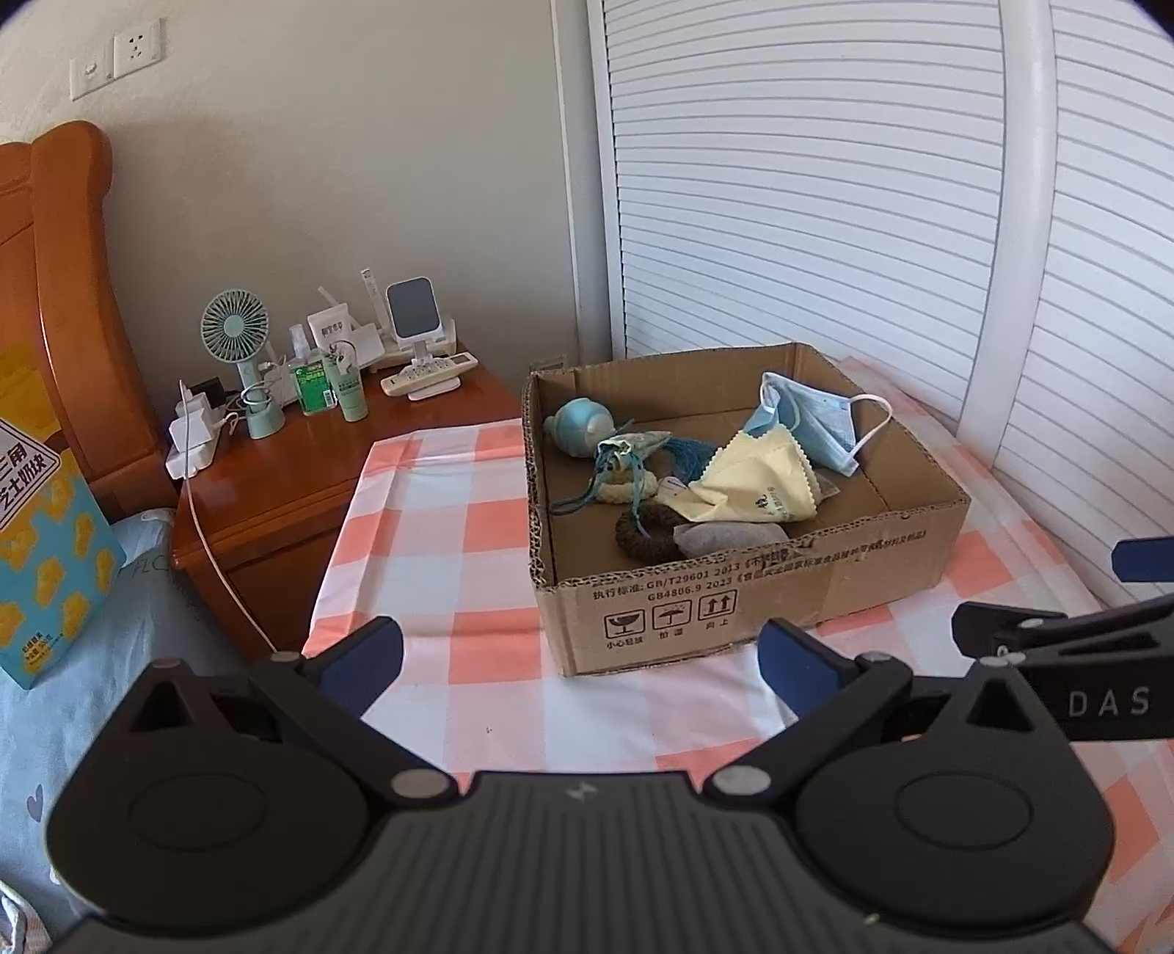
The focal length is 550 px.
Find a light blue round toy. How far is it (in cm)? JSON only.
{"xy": [577, 428], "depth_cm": 41.1}
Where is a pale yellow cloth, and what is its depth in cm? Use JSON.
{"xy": [760, 478], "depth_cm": 35.4}
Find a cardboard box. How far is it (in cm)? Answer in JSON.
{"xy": [874, 544], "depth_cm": 26.3}
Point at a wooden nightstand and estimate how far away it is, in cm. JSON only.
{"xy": [275, 498], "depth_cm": 56.4}
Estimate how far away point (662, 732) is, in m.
0.265
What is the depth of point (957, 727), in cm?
6.2
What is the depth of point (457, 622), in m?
0.335
